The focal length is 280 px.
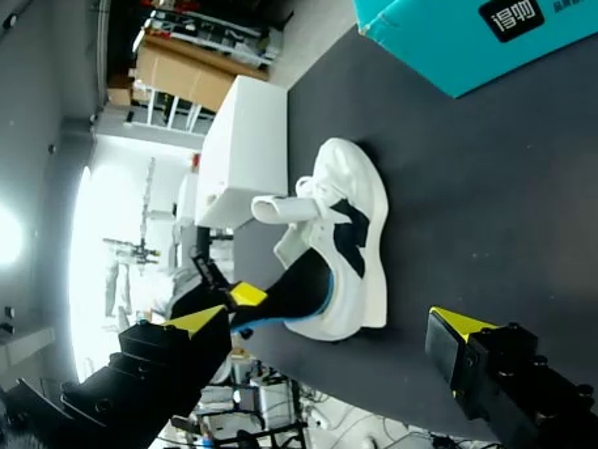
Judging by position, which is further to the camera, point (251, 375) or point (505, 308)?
point (251, 375)

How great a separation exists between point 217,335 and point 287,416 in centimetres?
217.3

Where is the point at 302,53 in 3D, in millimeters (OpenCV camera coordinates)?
(-3, -1733, 2432)

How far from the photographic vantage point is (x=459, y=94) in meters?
0.261

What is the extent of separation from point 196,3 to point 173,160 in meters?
2.906

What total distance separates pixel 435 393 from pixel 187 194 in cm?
177.9

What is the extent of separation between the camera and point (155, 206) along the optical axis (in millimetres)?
4411

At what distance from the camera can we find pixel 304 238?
343 millimetres

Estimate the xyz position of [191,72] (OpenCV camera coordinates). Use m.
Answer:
(-1.393, -1.857, 2.907)

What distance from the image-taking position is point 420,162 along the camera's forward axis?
1.036 feet

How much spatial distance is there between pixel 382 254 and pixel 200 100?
12.763 ft

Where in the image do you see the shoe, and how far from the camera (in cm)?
(348, 234), 34.4 cm

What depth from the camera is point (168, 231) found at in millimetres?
4264

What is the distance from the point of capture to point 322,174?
381 millimetres

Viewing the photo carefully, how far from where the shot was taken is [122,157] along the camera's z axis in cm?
422.3

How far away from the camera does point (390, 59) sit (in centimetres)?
36.9

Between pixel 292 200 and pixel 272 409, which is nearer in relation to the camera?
pixel 292 200

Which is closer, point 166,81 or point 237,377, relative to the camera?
point 237,377
